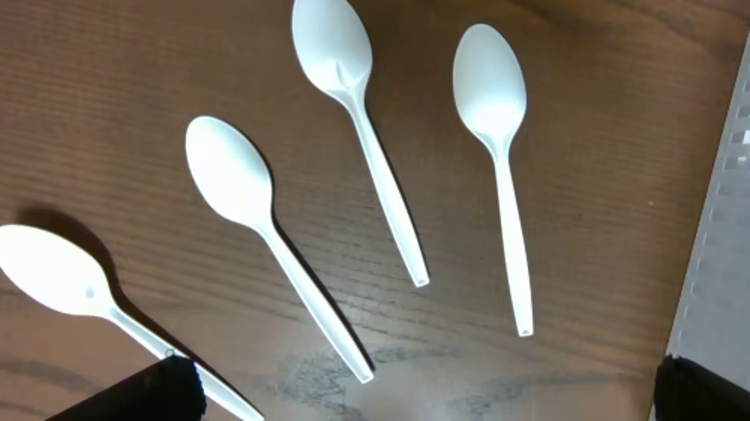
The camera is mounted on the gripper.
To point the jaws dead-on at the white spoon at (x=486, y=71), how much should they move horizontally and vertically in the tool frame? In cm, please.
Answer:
right by 3.4 cm and up by 2.7 cm
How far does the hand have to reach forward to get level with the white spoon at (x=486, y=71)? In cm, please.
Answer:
approx. 18.8 cm
